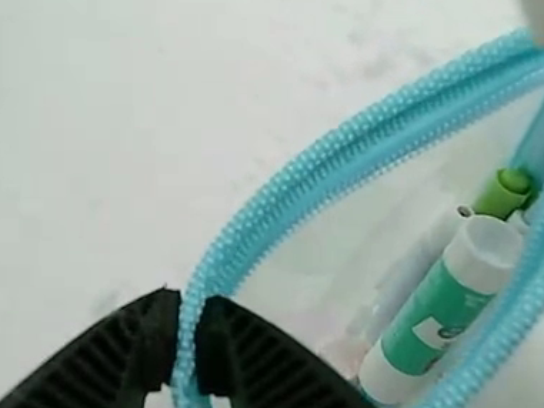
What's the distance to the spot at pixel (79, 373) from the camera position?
10.4cm
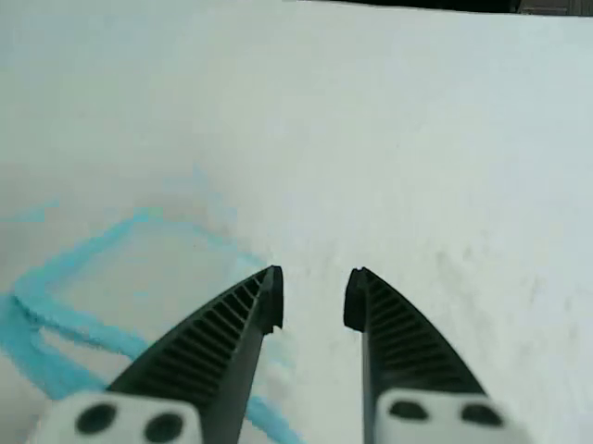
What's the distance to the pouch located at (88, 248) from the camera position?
40.1cm
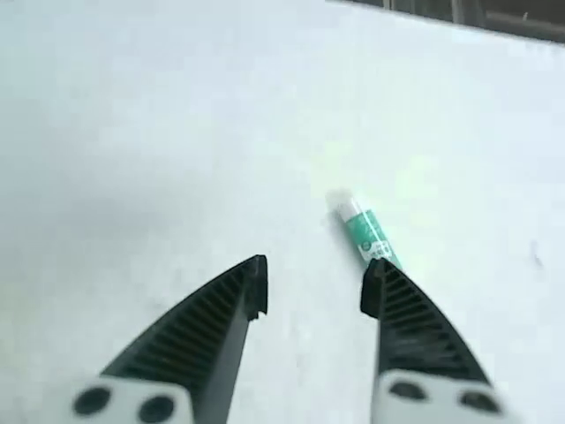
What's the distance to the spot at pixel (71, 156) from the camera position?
27.0cm
